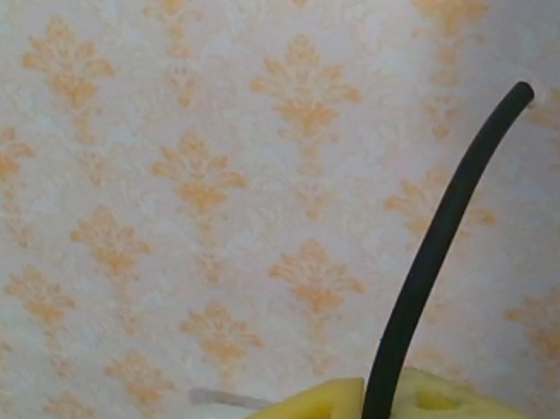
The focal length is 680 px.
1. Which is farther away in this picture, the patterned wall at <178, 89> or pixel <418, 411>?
The patterned wall at <178, 89>
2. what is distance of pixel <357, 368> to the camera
17.2 in
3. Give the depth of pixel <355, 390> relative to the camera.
3.6 in
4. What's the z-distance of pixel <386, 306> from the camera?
15.7 in
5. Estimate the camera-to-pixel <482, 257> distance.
14.0 in
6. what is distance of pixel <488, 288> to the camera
14.3 in
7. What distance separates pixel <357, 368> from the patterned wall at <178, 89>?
8.1 in
